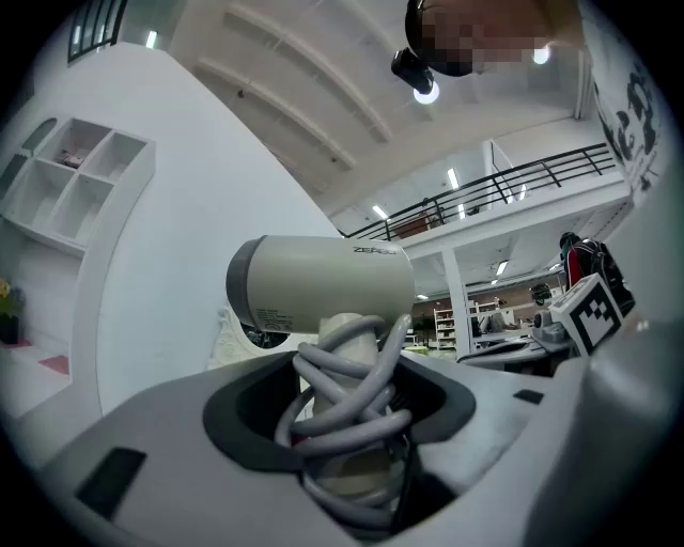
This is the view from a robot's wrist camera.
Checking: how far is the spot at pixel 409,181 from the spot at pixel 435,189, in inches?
approx. 39.4 in
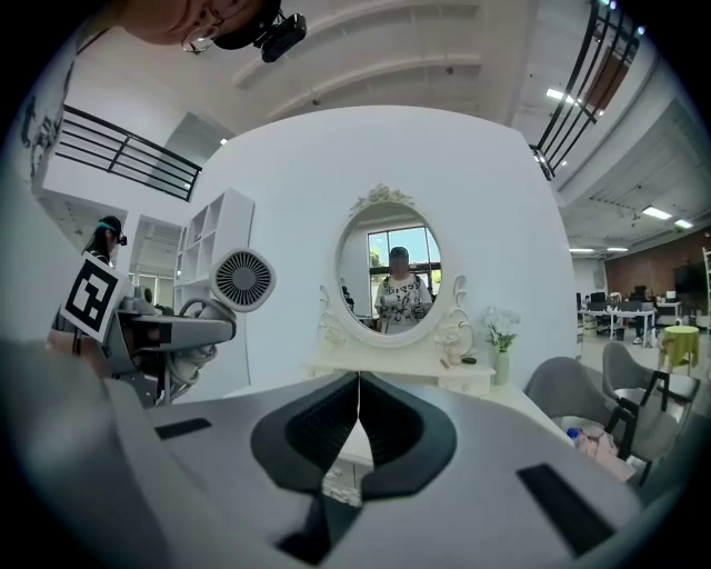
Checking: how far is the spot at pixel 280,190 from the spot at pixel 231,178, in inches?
approx. 42.5 in
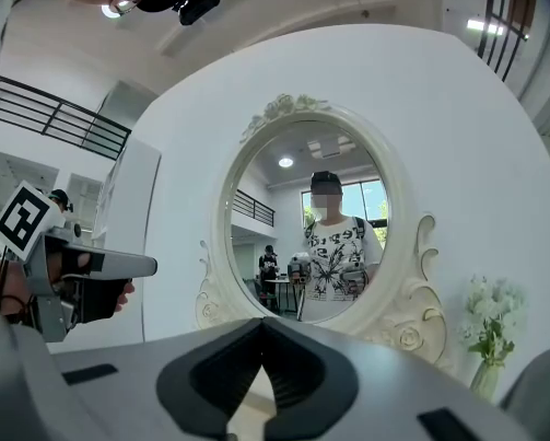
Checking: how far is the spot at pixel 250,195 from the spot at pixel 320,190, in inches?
approx. 8.7 in
